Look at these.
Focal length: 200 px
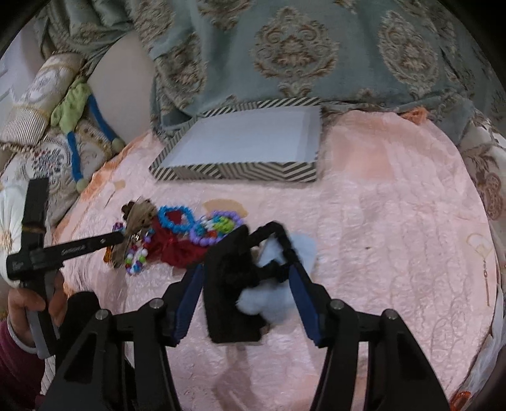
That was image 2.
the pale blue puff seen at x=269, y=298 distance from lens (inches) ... 5.0
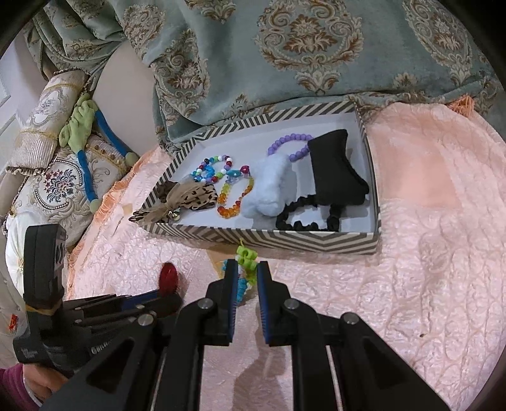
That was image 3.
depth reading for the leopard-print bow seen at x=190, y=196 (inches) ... 10.5
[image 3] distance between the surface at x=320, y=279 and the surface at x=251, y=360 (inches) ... 3.4
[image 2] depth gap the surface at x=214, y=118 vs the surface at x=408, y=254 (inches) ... 12.3
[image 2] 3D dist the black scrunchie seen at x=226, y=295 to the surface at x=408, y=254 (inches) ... 7.5
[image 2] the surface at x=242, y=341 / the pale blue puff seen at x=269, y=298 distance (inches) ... 2.0
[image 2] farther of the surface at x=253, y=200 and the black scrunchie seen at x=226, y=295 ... surface at x=253, y=200
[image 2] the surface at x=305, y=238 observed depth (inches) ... 6.6
